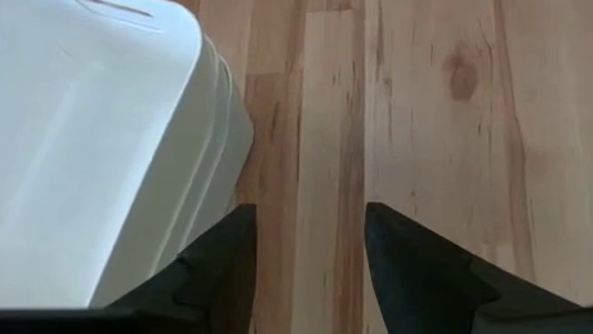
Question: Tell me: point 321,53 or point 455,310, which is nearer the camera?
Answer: point 455,310

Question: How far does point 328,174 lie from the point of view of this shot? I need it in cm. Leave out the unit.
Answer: 28.4

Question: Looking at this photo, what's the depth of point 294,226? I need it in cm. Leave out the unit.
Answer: 28.0

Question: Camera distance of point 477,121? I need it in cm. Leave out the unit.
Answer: 27.5

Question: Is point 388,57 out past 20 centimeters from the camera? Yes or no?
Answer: yes

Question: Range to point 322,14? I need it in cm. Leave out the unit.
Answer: 30.9

